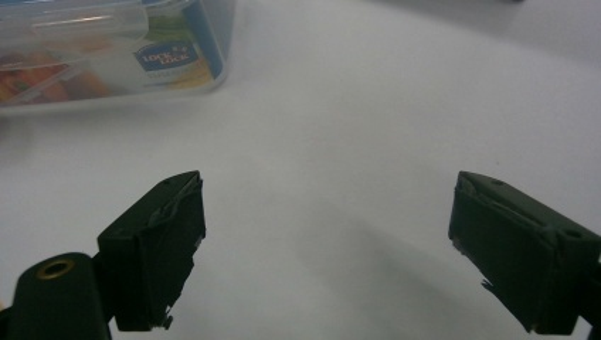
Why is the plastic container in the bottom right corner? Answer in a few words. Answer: It's actually at the top left.
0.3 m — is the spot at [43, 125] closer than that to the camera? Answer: yes
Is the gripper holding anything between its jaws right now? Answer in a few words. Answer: No, the jaws are empty.
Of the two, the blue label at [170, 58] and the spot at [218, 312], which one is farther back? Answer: the blue label at [170, 58]
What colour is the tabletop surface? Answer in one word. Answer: White
